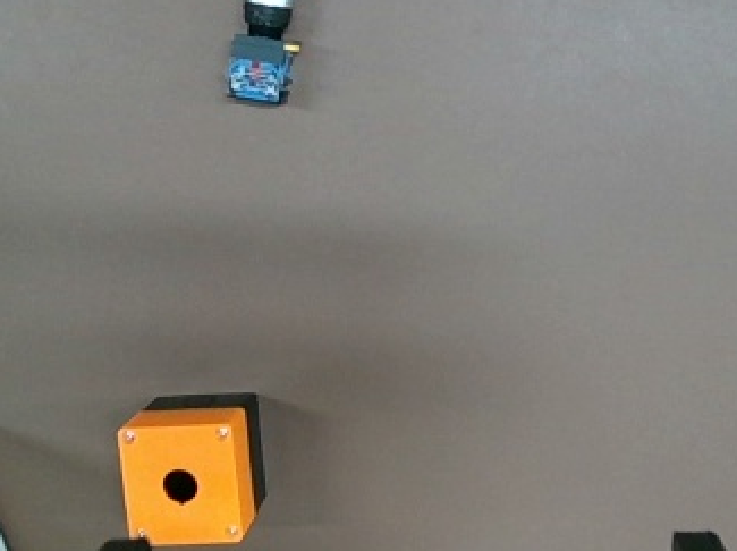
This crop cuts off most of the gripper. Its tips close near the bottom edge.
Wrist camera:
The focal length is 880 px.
Depth of the orange box at [191, 470] from the viewer, in inches? Format: JSON
Answer:
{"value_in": 21.2}
What direction, left or right, puts the gripper in line with the orange box at [191, 470]? Format: JSON
Answer:
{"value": "left"}
